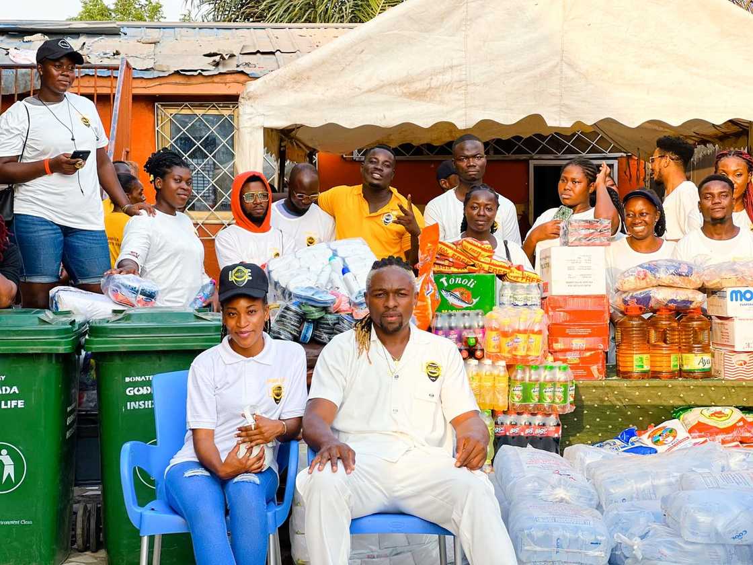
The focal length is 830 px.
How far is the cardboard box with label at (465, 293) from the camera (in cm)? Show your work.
Edge pixels: (436, 290), (497, 292)
Real size ≈ 36.0 cm
Apparent size = √((497 - 436)² + (292 - 290)²) = 61 px
Depth = focal length · real size / apparent size = 830 · 36.0 / 61 = 489.8 cm
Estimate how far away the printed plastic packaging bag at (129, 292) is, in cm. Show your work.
Edge pixels: (101, 285), (158, 292)
Real size ≈ 30.6 cm
Apparent size = √((158 - 101)² + (292 - 285)²) = 57 px
Depth = focal length · real size / apparent size = 830 · 30.6 / 57 = 445.6 cm
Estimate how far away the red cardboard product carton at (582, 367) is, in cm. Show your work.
Edge pixels: (553, 360), (606, 359)
Real size ≈ 33.0 cm
Apparent size = √((606 - 553)² + (360 - 359)²) = 53 px
Depth = focal length · real size / apparent size = 830 · 33.0 / 53 = 516.8 cm
